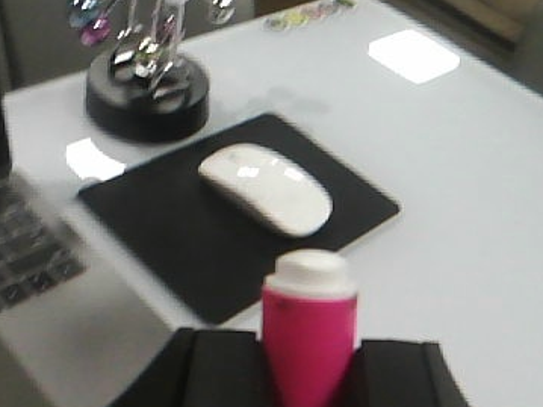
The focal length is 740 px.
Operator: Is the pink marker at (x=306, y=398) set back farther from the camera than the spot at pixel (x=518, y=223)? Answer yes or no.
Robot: No.
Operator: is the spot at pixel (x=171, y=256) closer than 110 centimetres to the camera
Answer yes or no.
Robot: Yes.
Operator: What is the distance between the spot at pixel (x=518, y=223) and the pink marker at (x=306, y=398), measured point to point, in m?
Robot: 0.554 metres.
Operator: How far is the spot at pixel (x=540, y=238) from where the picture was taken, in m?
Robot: 0.612 metres.
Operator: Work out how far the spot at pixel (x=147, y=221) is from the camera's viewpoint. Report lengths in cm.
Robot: 55.6 centimetres.
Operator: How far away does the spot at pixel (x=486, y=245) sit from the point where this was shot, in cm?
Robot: 59.3 centimetres.
